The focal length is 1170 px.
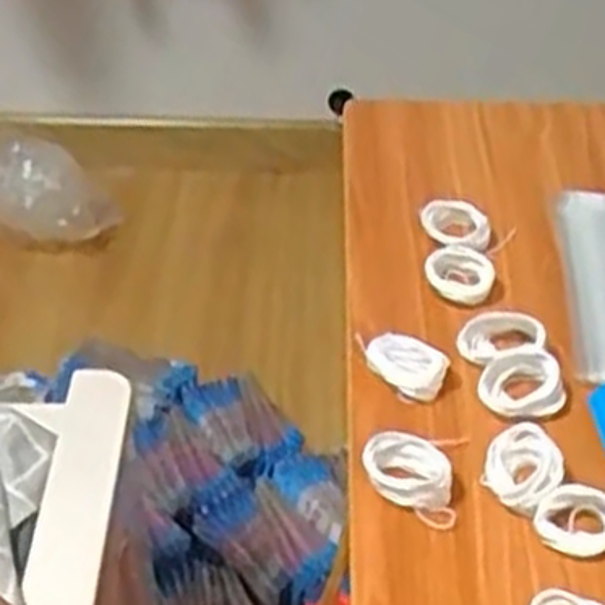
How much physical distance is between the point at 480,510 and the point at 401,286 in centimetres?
14.2

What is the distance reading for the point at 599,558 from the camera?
1.390 feet

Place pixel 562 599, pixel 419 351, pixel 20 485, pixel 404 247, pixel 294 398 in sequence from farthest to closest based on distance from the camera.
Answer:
pixel 294 398 > pixel 20 485 > pixel 404 247 > pixel 419 351 > pixel 562 599

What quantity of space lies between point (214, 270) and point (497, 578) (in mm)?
1621

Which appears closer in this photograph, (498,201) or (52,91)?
(498,201)

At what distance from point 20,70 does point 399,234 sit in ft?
4.909

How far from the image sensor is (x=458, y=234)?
0.576 m

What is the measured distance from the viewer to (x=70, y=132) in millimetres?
2045

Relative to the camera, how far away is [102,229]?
186.0 centimetres

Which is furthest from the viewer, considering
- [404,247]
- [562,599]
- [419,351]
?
[404,247]

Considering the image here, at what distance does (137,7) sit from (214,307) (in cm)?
49.4

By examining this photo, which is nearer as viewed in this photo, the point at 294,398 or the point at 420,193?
the point at 420,193

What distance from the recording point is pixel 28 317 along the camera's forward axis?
1.933 m

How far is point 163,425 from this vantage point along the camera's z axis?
4.741ft

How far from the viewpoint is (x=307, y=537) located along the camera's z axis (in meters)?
1.281

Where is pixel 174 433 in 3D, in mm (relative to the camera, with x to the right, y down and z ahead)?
(-154, 160, 1428)

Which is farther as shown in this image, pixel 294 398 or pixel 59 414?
pixel 294 398

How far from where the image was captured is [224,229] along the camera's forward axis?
2.018 meters

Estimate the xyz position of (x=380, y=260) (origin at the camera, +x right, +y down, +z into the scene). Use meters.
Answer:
(0.038, -0.020, 0.569)

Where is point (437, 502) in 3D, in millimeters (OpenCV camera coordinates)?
(51, 76, 438)

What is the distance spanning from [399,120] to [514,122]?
0.070 metres

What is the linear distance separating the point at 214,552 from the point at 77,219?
2.515ft

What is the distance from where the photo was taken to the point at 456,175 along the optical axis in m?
0.625
